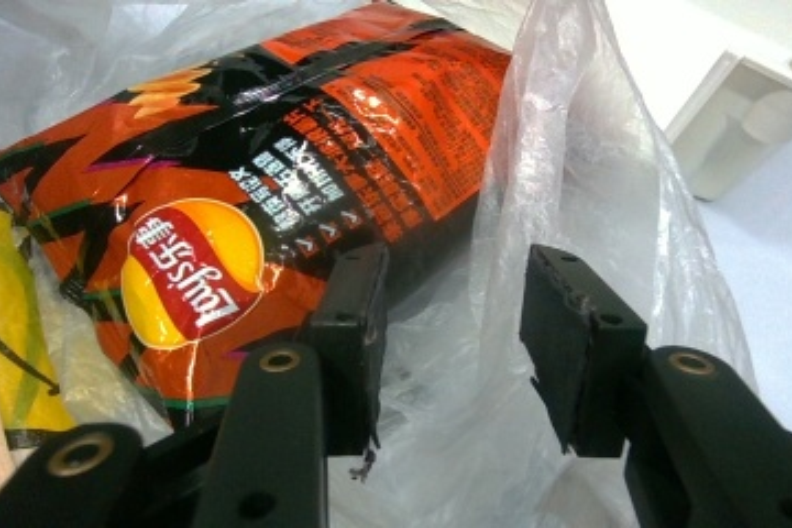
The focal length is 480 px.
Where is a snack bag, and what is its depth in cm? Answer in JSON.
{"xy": [298, 150], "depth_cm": 14.9}
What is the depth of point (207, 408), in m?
0.123
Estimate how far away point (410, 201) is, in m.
0.158
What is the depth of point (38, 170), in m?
0.164
